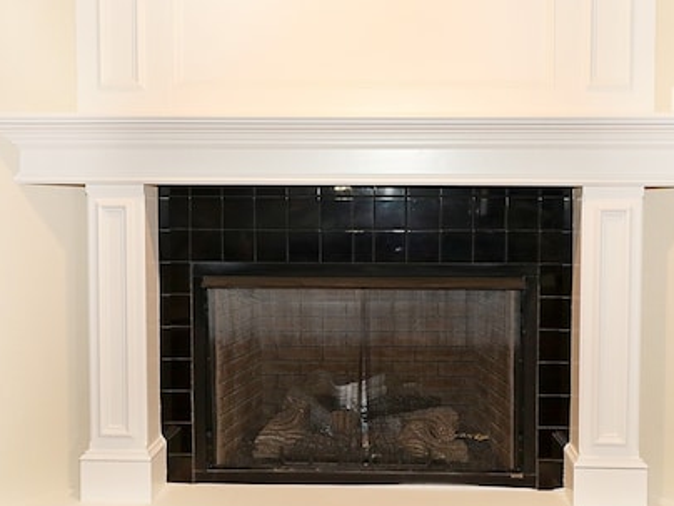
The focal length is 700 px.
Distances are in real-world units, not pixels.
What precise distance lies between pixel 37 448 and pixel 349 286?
3.71 ft

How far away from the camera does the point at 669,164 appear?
202 centimetres

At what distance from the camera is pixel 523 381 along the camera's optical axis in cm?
235

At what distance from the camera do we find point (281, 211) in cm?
236

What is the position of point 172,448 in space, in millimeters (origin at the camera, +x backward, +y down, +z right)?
(-2391, 665, -559)

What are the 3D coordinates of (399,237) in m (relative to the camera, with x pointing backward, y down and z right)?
(-2.34, -0.05, 0.21)

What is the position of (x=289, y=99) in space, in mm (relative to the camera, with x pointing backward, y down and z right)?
(-2165, -478, -147)

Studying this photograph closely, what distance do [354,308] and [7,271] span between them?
3.66ft

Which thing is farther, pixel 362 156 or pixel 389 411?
pixel 389 411

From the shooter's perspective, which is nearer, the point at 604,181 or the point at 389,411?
the point at 604,181

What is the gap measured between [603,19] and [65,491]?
7.38 ft

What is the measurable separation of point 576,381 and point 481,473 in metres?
0.46

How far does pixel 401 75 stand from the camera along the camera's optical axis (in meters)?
2.16

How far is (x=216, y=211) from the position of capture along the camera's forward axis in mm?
2363

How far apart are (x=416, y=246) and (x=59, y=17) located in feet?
4.38

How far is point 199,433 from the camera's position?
7.94 ft

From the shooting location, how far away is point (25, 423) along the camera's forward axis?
2.24 m

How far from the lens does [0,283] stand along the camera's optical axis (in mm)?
2190

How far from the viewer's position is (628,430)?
2130 mm

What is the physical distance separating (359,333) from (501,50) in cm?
103
